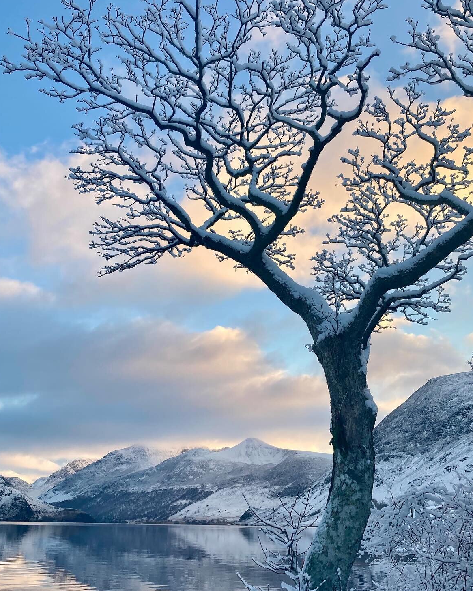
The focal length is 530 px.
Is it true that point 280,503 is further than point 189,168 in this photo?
No

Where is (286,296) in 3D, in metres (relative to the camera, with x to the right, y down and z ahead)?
(1.14, 0.02, 12.10)

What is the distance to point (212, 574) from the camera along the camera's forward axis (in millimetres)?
39816

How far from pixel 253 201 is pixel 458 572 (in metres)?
8.39

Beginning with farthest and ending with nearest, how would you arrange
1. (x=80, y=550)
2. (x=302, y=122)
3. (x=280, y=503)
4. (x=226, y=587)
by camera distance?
(x=80, y=550) → (x=226, y=587) → (x=302, y=122) → (x=280, y=503)

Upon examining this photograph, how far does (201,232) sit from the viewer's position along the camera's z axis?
41.9 ft

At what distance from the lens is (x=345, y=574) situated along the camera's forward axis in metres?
9.51

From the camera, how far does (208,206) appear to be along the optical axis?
1463cm

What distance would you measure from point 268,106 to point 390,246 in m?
5.76

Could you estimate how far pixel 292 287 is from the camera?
1202 centimetres

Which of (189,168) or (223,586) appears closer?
(189,168)

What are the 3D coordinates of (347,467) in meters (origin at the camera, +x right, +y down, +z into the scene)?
(2.14, 3.30, 10.10)

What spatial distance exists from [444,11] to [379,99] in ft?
7.70

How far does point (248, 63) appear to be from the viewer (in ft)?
38.0

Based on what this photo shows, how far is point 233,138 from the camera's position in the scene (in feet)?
39.7

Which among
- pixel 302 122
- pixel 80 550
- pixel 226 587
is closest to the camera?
pixel 302 122

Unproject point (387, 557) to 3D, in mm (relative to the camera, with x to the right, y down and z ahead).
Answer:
(3054, 5299, 10574)

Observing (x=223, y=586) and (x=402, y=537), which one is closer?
(x=402, y=537)

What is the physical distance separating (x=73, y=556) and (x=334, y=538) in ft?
178

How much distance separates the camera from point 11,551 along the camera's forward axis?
5876 centimetres

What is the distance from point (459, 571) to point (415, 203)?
28.0 ft

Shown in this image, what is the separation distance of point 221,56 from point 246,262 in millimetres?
4433

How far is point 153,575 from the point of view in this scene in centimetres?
3926
